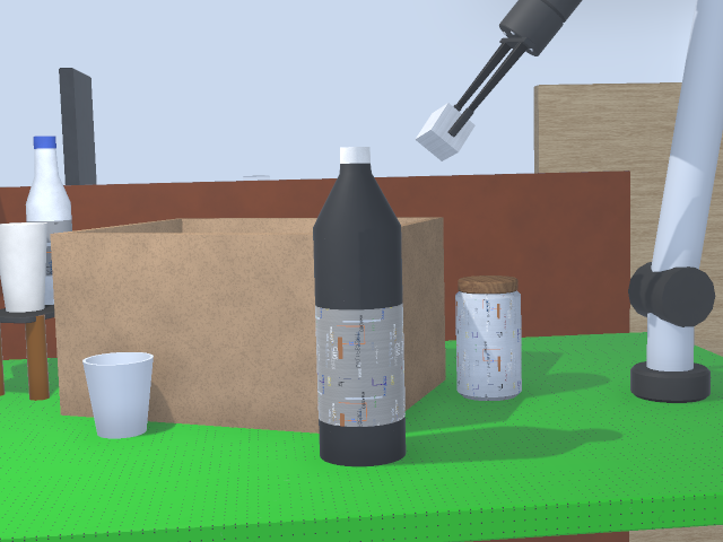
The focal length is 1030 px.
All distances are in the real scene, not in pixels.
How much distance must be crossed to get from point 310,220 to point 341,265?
44.1cm

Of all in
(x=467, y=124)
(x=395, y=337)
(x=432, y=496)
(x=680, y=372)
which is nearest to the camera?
(x=432, y=496)

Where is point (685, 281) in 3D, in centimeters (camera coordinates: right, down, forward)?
(38.3, 1.3, 121.4)

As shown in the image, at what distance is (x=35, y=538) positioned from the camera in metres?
0.843

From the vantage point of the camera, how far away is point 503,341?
1.249m

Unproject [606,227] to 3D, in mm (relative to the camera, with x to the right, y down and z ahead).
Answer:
(449, -80, 1881)

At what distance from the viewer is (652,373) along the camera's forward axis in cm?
123.4

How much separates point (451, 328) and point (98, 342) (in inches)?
31.78

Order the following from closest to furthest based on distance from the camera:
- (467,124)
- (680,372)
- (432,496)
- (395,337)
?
(432,496) → (395,337) → (467,124) → (680,372)

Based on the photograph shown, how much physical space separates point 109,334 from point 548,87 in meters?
1.778

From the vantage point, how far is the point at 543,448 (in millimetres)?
1050

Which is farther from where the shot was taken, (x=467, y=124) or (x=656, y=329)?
(x=656, y=329)

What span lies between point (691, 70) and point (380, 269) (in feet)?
1.654

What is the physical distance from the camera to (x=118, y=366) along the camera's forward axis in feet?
3.658

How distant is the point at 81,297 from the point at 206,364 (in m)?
0.178

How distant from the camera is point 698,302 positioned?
1.221m

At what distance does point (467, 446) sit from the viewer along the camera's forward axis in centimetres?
106.5

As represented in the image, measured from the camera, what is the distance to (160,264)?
1.178 metres

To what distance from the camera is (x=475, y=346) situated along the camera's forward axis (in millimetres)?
1254

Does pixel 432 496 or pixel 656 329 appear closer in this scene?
pixel 432 496

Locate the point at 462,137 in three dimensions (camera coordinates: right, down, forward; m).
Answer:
(0.113, -0.149, 1.143)

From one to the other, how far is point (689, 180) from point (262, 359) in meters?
0.547
